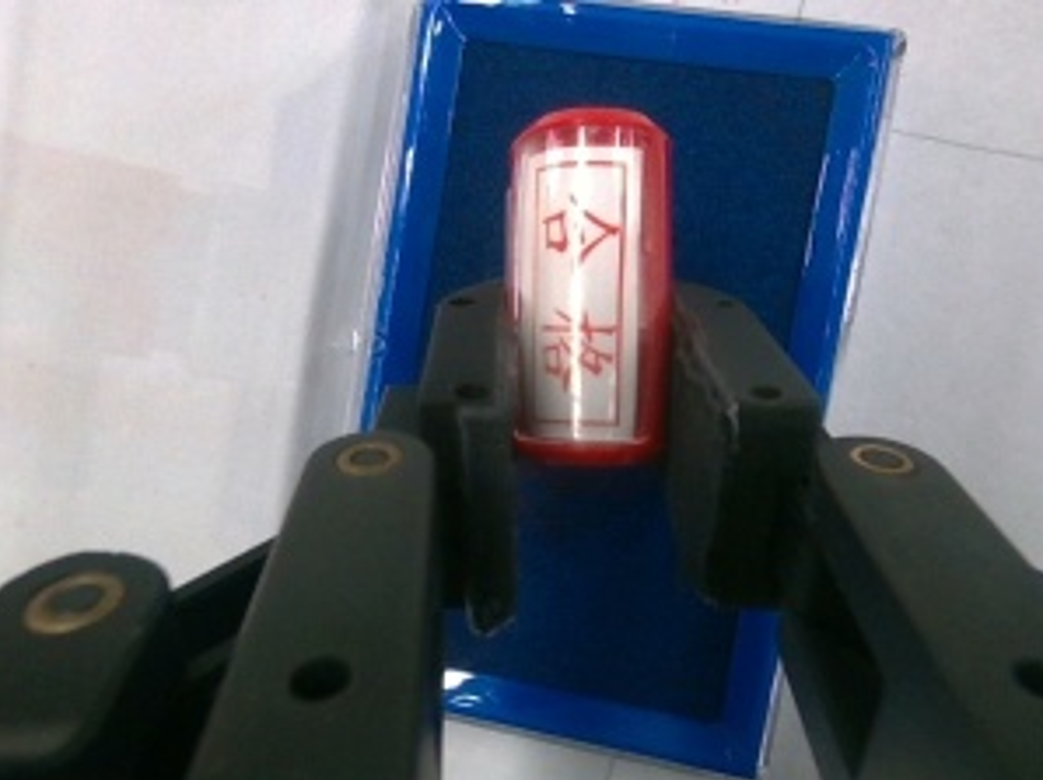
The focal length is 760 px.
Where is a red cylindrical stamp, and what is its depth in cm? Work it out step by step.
Location: (586, 278)
Edges: (588, 106), (588, 463)
Size in pixels = 463 - 106 = 357 px
True size ≈ 4.9 cm
Distance = focal length * true size / size in pixels = 760 * 4.9 / 357 = 10.4 cm
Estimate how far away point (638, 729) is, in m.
0.139
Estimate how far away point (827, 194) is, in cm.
13.0
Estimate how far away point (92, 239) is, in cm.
16.4
